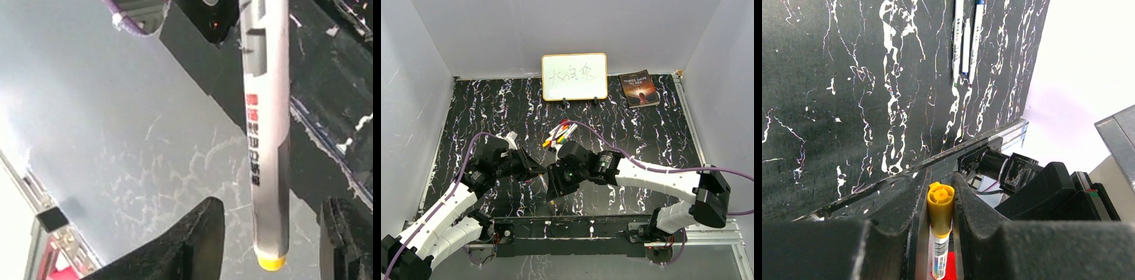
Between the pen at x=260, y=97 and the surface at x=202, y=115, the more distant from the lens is the surface at x=202, y=115.
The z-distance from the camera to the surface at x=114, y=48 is 475mm.
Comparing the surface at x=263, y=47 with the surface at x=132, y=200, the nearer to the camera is the surface at x=263, y=47.
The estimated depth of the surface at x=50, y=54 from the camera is 577mm.
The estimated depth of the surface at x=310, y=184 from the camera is 338mm.
